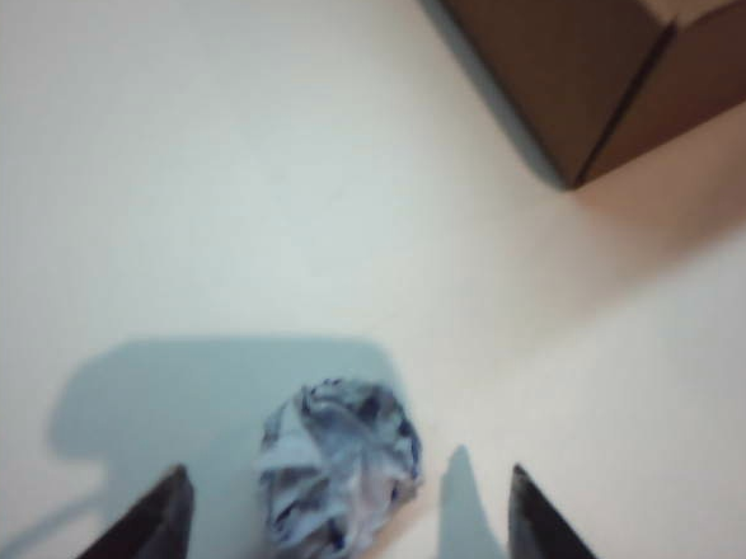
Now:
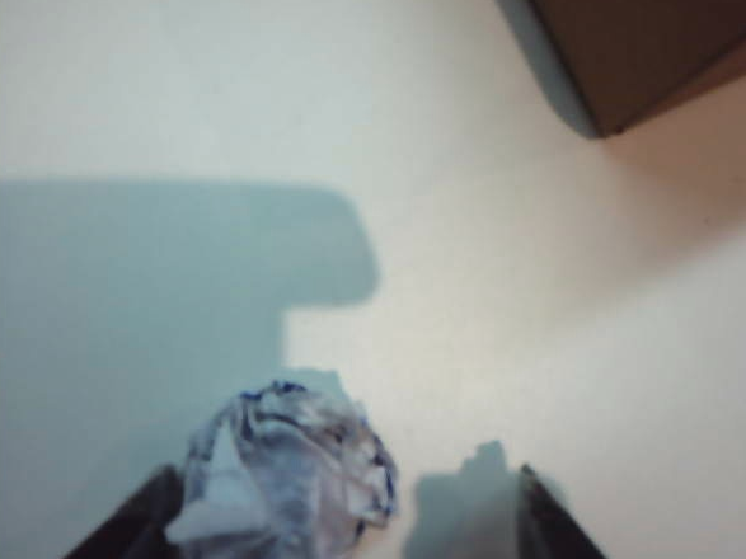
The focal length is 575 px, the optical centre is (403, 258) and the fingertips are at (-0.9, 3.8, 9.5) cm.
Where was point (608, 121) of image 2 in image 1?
[570, 174]
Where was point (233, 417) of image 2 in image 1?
[295, 399]
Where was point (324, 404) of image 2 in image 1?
[362, 383]
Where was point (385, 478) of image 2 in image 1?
[411, 445]
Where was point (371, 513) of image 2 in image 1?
[401, 475]
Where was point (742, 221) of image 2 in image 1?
[693, 248]
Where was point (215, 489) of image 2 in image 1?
[283, 443]
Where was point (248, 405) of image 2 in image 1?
[306, 392]
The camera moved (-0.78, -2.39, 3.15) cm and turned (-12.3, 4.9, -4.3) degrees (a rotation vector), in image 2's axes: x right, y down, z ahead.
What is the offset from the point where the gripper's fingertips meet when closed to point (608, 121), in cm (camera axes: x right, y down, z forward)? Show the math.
In image 1: (570, 174)
Lens distortion: small
Corrected for the turn = (570, 174) rotated by (12.3, -4.9, 4.3) degrees = (536, 57)
Disparity in x = 536 - 608 = -72 px
Pixels from centre = 536 - 403 = 133 px
Depth = (focal length · move right - pixels from centre · move ahead) / disparity = (575 · (-0.78) - 133 · 3.15) / (-72) = (-448.5 - 418.95) / (-72) = -867.45 / (-72) = 12.0 cm
Right of the camera = (x - centre x) · depth / focal length = (608 - 403) · 12.0 / 575 = 4.3 cm
Down from the camera = (y - centre y) · depth / focal length = (121 - 258) · 12.0 / 575 = -2.9 cm
Offset = (right, down, depth) - fingertips = (4.3, -2.9, 12.0) - (-0.9, 3.8, 9.5) = (5.2, -6.7, 2.5) cm
Between the fingers? no
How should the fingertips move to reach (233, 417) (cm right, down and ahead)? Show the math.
In image 1: (295, 399)
Lens distortion: small
Corrected for the turn = (295, 399) rotated by (12.3, -4.9, 4.3) degrees = (241, 264)
Disparity in y = 264 - 417 = -153 px
Pixels from centre = 264 - 258 = 6 px
Depth = (focal length · move down - pixels from centre · move ahead) / disparity = (575 · (-2.39) - 6 · 3.15) / (-153) = (-1374.25 - 18.9) / (-153) = -1393.15 / (-153) = 9.1 cm
Right of the camera = (x - centre x) · depth / focal length = (233 - 403) · 9.1 / 575 = -2.7 cm
Down from the camera = (y - centre y) · depth / focal length = (417 - 258) · 9.1 / 575 = 2.5 cm
Offset = (right, down, depth) - fingertips = (-2.7, 2.5, 9.1) - (-0.9, 3.8, 9.5) = (-1.8, -1.3, -0.4) cm
Between the fingers? maybe
